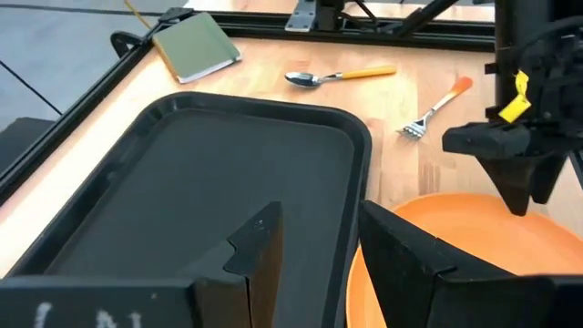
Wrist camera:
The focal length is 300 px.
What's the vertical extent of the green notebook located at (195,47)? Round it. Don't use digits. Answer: three centimetres
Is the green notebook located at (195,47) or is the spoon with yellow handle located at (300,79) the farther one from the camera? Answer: the green notebook
